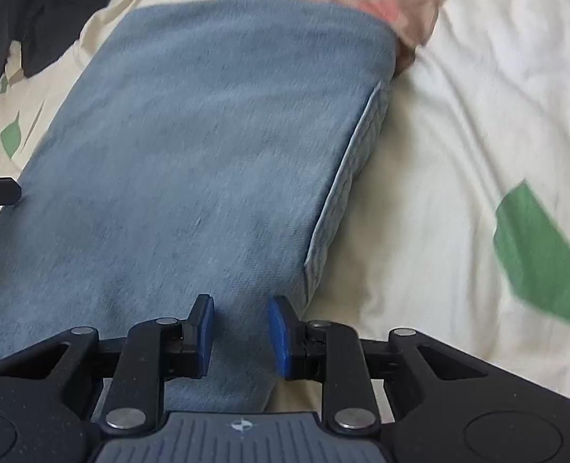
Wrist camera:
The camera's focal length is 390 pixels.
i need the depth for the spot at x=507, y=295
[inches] approximately 6.7 inches
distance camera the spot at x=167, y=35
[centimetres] approximately 24.6 centimetres
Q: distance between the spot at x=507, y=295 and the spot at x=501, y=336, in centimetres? approximately 2.0 centimetres
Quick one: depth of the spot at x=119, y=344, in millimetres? approximately 87 millimetres
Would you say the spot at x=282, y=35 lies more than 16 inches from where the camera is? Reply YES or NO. NO
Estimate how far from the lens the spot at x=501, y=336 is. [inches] approximately 6.5 inches
